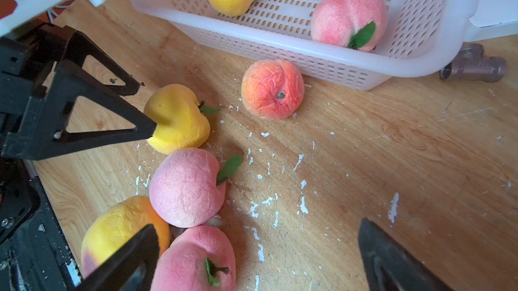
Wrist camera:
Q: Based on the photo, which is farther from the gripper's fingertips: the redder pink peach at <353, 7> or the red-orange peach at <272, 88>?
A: the redder pink peach
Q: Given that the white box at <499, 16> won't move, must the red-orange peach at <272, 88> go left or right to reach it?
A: right
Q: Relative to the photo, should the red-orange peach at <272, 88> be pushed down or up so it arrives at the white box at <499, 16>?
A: up
